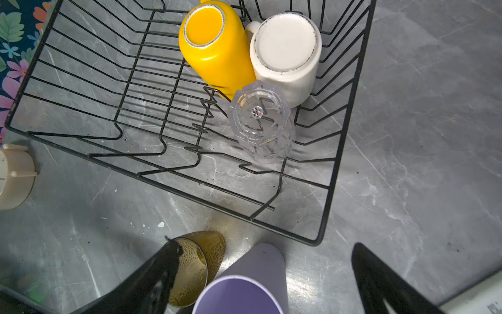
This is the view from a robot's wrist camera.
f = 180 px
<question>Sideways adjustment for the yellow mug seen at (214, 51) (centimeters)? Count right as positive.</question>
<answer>-5.1</answer>
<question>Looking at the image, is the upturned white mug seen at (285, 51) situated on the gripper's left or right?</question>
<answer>right</answer>
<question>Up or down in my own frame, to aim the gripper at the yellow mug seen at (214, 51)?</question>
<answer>up</answer>
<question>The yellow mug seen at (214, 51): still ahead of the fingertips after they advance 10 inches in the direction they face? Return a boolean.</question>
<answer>false</answer>
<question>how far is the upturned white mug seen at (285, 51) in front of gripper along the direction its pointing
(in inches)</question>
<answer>6.3</answer>
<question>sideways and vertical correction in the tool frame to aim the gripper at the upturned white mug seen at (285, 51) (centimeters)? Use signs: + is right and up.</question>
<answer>(2.8, 9.2)</answer>
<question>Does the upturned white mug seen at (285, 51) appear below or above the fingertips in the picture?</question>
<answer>above</answer>
